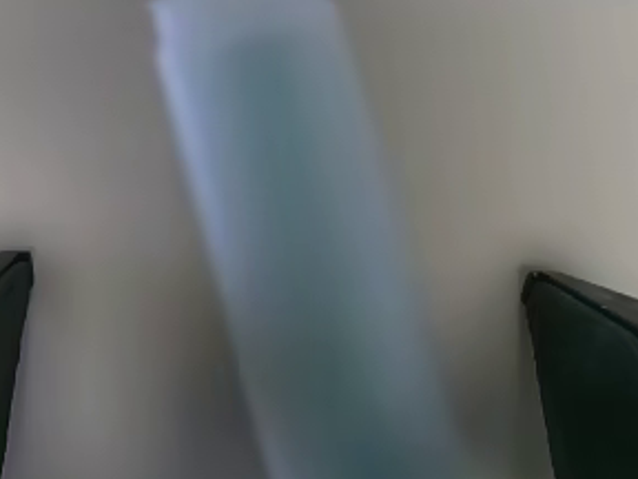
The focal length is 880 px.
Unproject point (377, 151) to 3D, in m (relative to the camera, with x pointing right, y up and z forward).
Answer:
(0.008, 0.012, 0.121)

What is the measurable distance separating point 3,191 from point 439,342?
0.063 metres

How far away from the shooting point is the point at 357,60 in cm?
12.1

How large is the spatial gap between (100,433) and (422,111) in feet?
0.204

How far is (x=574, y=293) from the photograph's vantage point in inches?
4.33

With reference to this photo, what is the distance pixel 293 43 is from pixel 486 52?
0.026 metres

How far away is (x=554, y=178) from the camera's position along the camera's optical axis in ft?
0.407

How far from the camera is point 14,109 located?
0.380 ft

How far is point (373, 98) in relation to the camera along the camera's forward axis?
0.121 meters

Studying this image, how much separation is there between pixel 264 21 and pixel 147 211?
31 millimetres

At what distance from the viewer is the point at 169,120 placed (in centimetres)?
11.8

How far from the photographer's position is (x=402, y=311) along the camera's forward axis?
0.121 meters

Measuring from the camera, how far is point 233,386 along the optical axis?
0.119m

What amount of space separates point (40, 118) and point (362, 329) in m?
0.052

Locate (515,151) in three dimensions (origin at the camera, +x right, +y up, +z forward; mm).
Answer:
(26, 12, 123)

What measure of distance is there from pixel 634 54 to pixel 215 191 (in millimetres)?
61

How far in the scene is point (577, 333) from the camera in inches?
4.23

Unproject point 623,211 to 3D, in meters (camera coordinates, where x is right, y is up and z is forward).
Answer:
(0.041, 0.004, 0.125)
